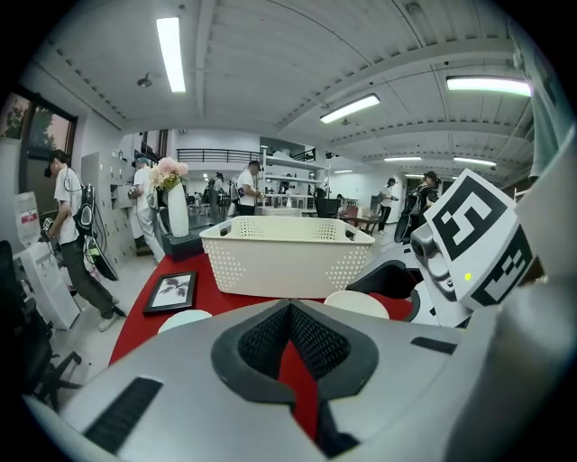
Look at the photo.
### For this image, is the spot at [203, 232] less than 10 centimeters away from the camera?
No

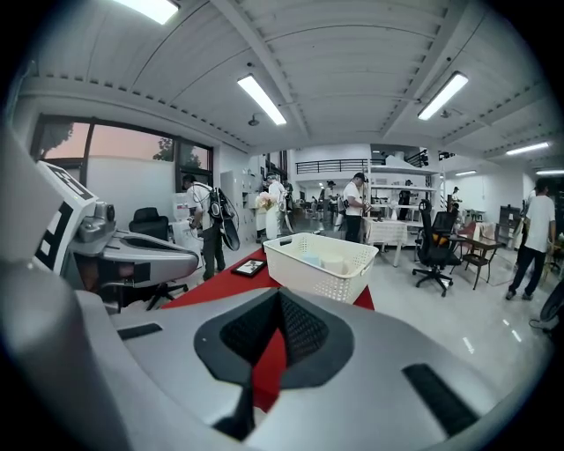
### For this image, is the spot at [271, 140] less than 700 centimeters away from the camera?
Yes

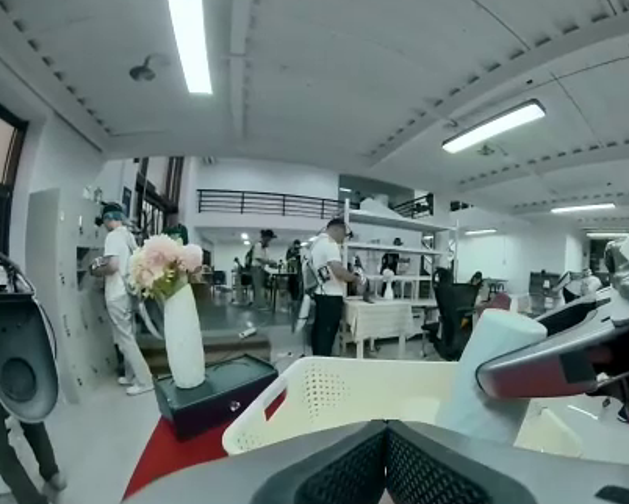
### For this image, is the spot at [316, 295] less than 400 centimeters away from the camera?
Yes

